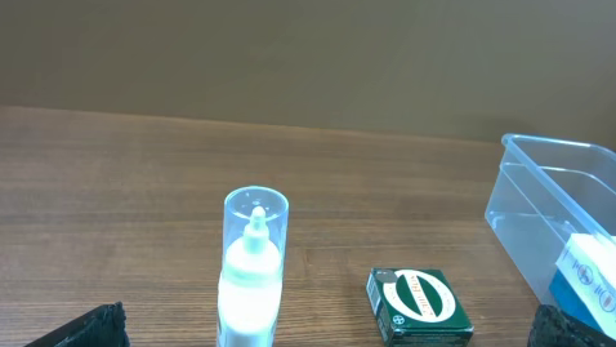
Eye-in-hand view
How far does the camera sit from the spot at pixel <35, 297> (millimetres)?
approximately 304mm
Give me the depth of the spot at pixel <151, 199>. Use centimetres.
approximately 42.5cm
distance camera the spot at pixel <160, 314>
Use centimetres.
approximately 30.5cm
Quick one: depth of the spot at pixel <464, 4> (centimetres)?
approximately 56.8cm
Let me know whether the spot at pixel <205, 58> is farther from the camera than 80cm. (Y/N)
N
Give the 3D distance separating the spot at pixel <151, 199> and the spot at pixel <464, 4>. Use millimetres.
approximately 476mm
